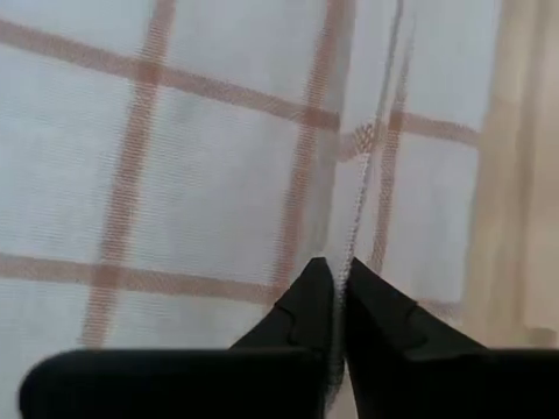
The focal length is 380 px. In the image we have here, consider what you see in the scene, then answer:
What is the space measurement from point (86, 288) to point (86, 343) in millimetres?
18

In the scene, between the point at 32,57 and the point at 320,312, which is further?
the point at 32,57

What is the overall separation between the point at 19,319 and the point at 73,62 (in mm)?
82

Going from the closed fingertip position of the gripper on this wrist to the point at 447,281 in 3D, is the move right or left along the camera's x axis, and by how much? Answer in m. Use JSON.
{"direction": "right", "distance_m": 0.057}

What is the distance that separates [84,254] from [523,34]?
20.2 centimetres

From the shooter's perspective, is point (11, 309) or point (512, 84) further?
point (512, 84)

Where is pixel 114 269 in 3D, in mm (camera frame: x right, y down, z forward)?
(-54, 20, 127)

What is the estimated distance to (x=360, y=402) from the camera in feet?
0.261

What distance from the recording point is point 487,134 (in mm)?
162

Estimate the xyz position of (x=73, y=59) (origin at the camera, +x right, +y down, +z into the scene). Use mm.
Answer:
(-65, -47, 123)

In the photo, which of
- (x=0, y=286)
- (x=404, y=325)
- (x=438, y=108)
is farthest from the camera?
(x=438, y=108)

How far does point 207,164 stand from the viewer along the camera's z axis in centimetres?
13.3

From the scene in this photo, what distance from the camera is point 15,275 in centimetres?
12.1

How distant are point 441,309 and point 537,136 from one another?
3.69 inches

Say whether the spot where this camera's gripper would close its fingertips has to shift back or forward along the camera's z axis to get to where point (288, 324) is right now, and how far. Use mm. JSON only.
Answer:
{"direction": "back", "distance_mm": 42}

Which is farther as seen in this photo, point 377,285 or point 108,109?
point 108,109

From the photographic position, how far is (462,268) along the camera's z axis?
6.36 inches

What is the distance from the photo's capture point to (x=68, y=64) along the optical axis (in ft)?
0.401

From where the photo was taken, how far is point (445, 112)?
0.155 meters

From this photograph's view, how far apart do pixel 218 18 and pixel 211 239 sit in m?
0.077

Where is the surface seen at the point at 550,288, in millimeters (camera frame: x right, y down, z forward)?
(135, 39, 177)

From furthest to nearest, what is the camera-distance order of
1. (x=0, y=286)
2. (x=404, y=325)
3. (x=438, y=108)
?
1. (x=438, y=108)
2. (x=0, y=286)
3. (x=404, y=325)

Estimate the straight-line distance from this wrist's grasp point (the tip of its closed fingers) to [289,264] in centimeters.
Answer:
3.4

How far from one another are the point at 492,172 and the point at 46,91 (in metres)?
0.175

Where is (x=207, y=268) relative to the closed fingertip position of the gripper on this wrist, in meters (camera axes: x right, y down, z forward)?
(-0.042, 0.000, 0.025)

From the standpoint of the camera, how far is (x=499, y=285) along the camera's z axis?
170 millimetres

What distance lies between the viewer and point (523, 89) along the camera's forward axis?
166mm
